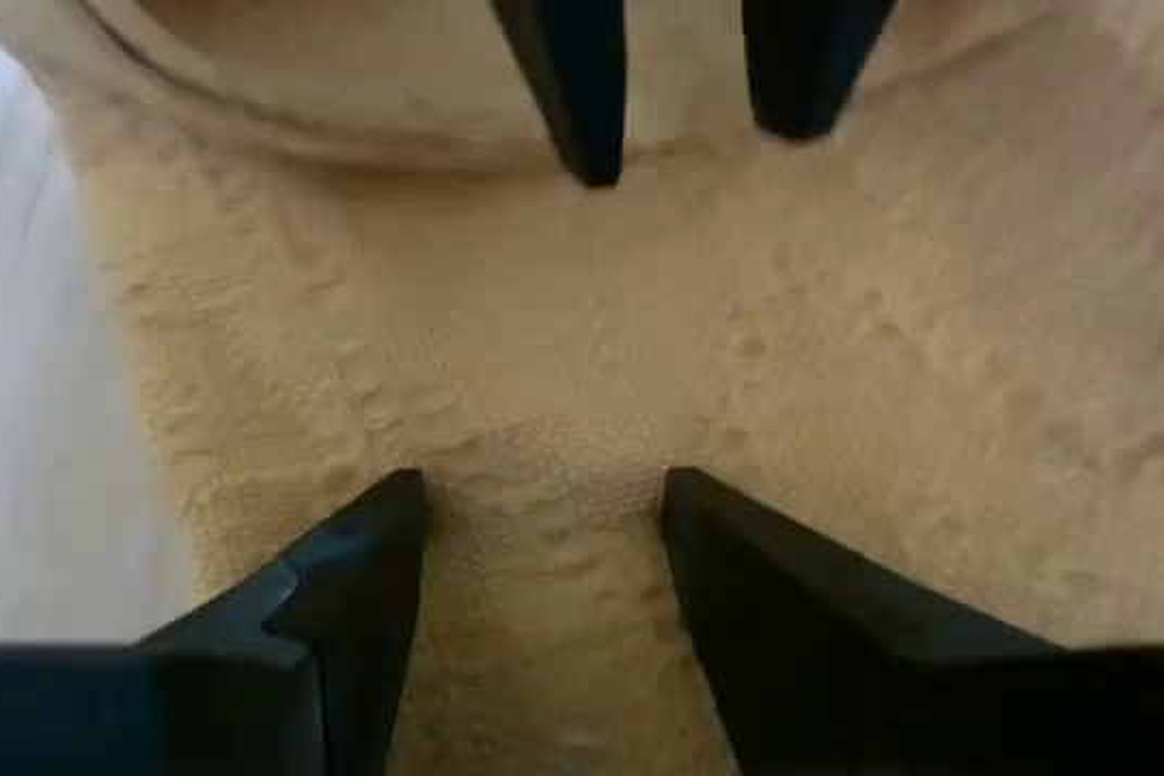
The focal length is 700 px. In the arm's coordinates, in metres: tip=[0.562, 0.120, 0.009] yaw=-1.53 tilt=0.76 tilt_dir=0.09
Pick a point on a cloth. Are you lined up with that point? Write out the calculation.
Cloth: pixel (852, 320)
Where the gripper would land if it went straight down: (551, 510)
Offset right in the image ≈ 0.051 m
Offset up in the image ≈ 0.032 m
Image right, in the arm's axes = (cos(yaw), sin(yaw)) = (cos(-1.53), sin(-1.53)) = (0.041, -0.999)
Image up, in the arm's axes = (-sin(yaw), cos(yaw)) = (0.999, 0.041)
Move = offset right * image right + offset up * image up = 0.051 * (0.041, -0.999) + 0.032 * (0.999, 0.041) = (0.034, -0.050) m
Target = tip + move = (0.562, 0.120) + (0.034, -0.050) = (0.596, 0.070) m
Distance to move = sqrt(0.034^2 + (-0.050)^2) = 0.060 m
Lined up (within 0.02 m)? 0.060 >= 0.02, so no
